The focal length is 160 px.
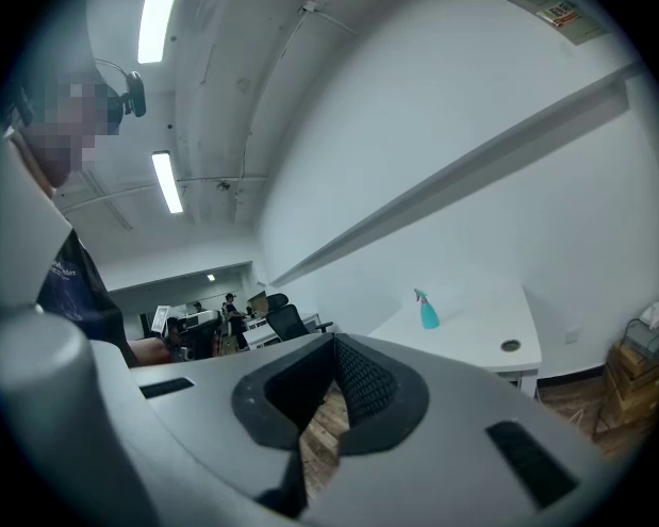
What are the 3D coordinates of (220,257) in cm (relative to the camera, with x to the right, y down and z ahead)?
(-239.2, -11.9, 315.8)

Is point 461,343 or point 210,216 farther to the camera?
point 210,216

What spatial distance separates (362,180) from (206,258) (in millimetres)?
3545

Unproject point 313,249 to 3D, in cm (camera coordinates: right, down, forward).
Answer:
(-16.8, -14.5, 166.9)

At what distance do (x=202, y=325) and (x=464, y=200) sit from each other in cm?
118.3

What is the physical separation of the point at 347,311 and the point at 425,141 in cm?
161.5

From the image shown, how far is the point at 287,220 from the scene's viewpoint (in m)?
2.028

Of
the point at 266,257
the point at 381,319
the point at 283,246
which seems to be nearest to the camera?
the point at 381,319

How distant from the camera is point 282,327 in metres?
1.700

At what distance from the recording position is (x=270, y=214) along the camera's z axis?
98.11 inches

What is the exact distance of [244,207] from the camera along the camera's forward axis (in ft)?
9.853

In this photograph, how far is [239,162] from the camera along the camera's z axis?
2077mm

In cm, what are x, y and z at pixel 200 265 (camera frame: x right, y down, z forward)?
(-274.1, 7.4, 290.4)

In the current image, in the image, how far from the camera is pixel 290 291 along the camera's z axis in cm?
291.4

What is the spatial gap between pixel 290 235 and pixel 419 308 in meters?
1.698

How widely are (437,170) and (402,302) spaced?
0.929 meters

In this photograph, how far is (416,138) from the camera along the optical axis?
2.155 feet

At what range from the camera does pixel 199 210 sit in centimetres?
266.4

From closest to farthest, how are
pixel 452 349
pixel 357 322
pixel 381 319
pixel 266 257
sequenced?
1. pixel 452 349
2. pixel 381 319
3. pixel 357 322
4. pixel 266 257

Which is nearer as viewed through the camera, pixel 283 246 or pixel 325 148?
pixel 325 148

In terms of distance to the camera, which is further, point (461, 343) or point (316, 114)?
point (316, 114)

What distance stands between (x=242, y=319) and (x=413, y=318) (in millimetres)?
4533

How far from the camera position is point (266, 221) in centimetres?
273.4
